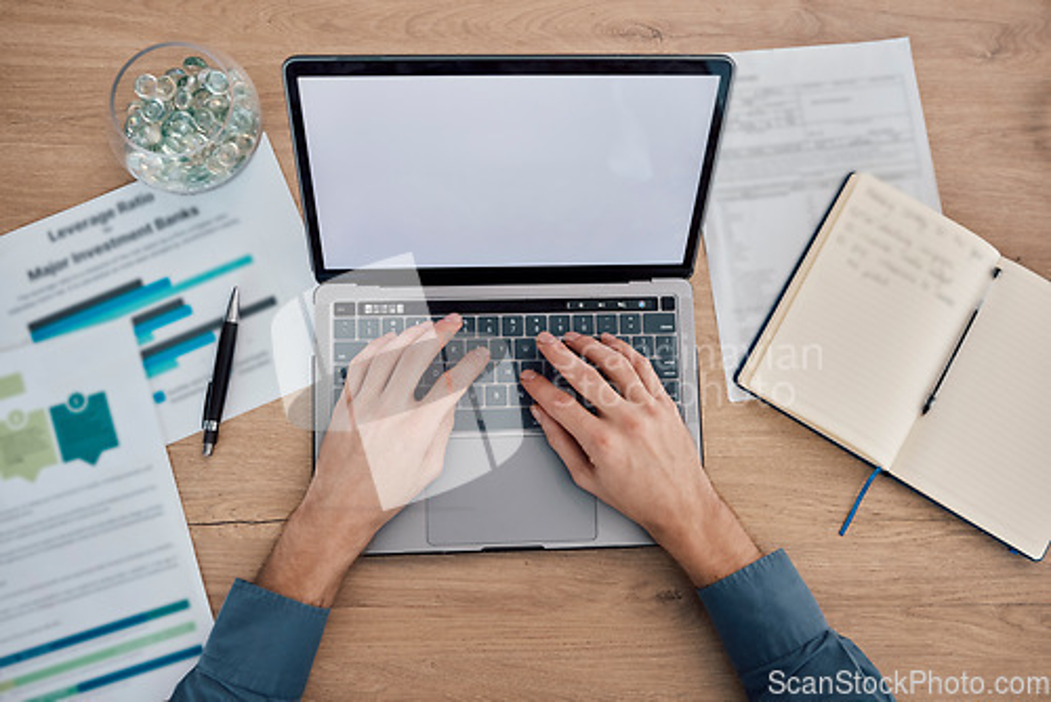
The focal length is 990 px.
**Please tell me how long the paper form near (x=801, y=164) is. Answer in metres.**
It measures roughly 0.32 m.

**how wide the black pen near (x=221, y=375) is? Answer in metres.**
Around 0.01 m, I'd say.

**What does the lined notebook page near (x=873, y=320) measure lengthwise? Answer in metres.**
About 0.19 m.

**the laptop near (x=507, y=251) how wide
Answer in metres.**
Looks like 0.28 m.

**Tell me the actual length of the black pen near (x=221, y=375). Answer in metres.**
I'd say 0.13 m.

